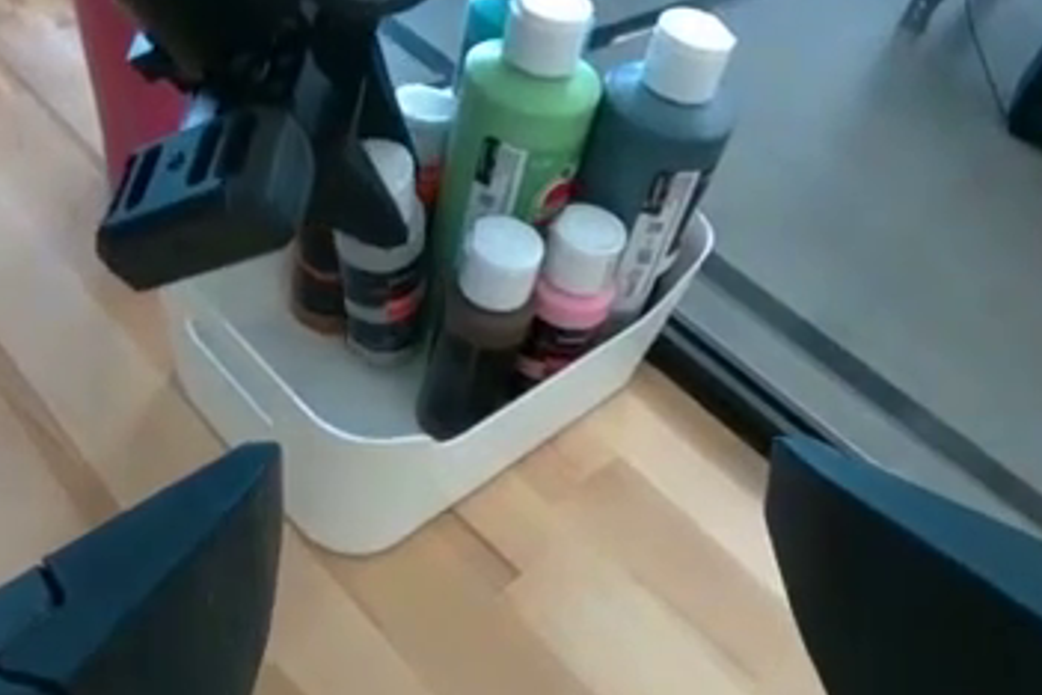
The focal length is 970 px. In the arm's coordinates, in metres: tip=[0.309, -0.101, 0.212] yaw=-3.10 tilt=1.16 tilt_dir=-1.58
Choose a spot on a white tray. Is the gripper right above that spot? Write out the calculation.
White tray: at (402, 467)
Going straight down, the gripper lands: below the picture
Gap right in the picture ≈ -0.010 m
Gap up in the picture ≈ 0.125 m
Picture right, in the arm's axes = (cos(yaw), sin(yaw)) = (cos(-3.10), sin(-3.10)) = (-0.999, -0.042)
Picture up, in the arm's axes = (-sin(yaw), cos(yaw)) = (0.042, -0.999)
Move = gap right × picture right + gap up × picture up = -0.010 × (-0.999, -0.042) + 0.125 × (0.042, -0.999) = (0.015, -0.124) m
Target = tip + move = (0.309, -0.101) + (0.015, -0.124) = (0.324, -0.225) m
Length of the move = √(0.015² + (-0.124)²) = 0.125 m
Lined up (within 0.02 m)? 0.125 ≥ 0.02, so no
